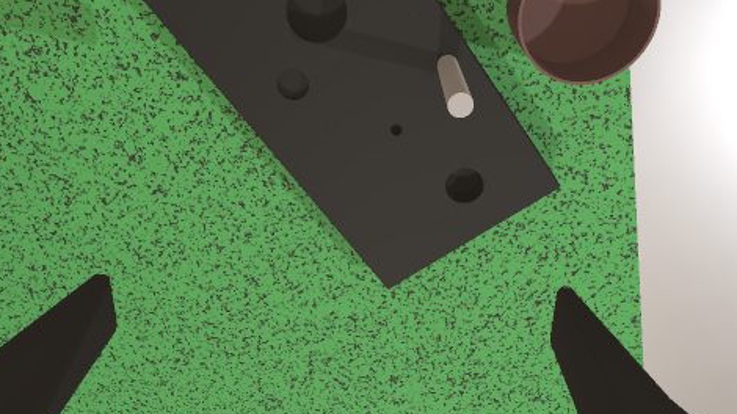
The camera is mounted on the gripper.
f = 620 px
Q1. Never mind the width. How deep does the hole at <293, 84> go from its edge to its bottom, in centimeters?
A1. 0.3 centimetres

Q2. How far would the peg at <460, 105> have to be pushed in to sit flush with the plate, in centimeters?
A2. 5.2 centimetres

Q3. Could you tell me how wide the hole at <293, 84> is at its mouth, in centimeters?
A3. 1.2 centimetres

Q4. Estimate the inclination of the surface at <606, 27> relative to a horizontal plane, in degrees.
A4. 1 deg

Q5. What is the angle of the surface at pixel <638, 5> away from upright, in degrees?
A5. 2 deg

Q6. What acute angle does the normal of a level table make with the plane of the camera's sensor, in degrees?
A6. 64 deg

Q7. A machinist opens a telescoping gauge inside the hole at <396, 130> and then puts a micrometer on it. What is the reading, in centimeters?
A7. 0.5 centimetres

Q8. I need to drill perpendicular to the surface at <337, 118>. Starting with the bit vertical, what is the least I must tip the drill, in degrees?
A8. 0 deg

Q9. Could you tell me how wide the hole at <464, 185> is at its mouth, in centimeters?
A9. 1.6 centimetres

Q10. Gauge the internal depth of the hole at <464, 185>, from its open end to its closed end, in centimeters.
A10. 1.0 centimetres

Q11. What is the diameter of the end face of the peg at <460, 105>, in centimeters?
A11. 0.8 centimetres

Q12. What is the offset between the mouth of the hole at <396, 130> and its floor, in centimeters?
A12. 0.4 centimetres

